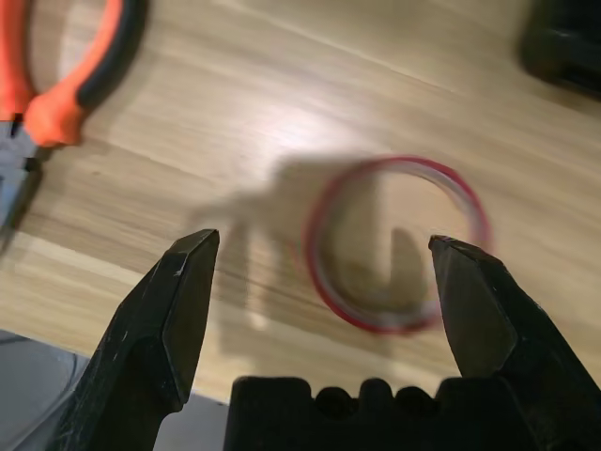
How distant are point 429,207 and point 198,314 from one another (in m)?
0.135

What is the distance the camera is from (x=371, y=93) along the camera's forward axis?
184mm

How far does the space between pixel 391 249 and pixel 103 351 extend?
151mm

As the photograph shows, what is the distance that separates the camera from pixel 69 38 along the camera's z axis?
0.185 meters

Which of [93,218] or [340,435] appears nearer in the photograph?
[340,435]

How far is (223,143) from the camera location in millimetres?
189

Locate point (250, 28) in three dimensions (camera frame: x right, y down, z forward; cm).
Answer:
(-2.1, -9.8, 18.2)

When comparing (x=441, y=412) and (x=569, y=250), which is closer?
(x=441, y=412)

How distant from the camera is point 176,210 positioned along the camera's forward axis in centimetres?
19.4

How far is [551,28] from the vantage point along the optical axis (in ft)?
0.486

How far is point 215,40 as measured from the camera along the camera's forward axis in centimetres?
18.3

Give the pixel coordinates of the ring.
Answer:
(316,255)

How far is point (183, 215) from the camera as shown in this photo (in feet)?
0.638

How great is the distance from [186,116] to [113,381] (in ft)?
0.489

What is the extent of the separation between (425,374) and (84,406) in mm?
186

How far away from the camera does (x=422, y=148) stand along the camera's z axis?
0.187 meters

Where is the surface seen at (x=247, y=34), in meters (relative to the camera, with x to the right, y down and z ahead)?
(-0.022, -0.095, 0.182)
